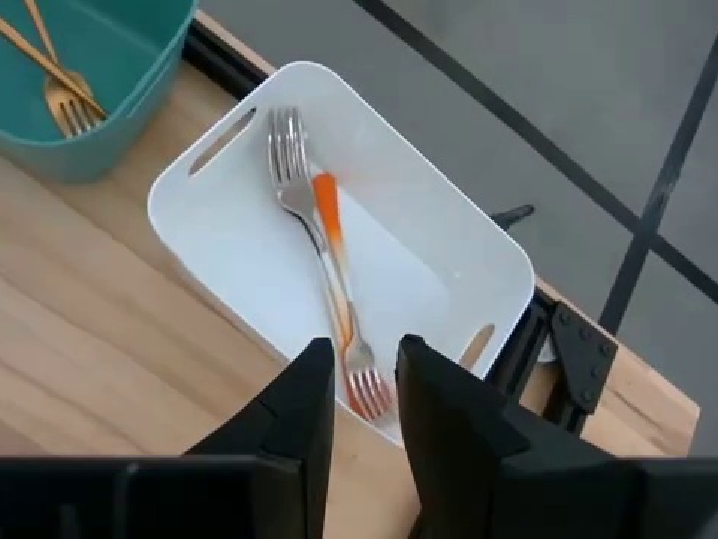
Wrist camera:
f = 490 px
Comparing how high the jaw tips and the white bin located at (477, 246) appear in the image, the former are lower.
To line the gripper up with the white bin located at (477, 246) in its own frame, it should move 8.5 cm to the right and 3.6 cm down.
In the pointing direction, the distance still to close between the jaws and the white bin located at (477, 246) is 19.5 cm.
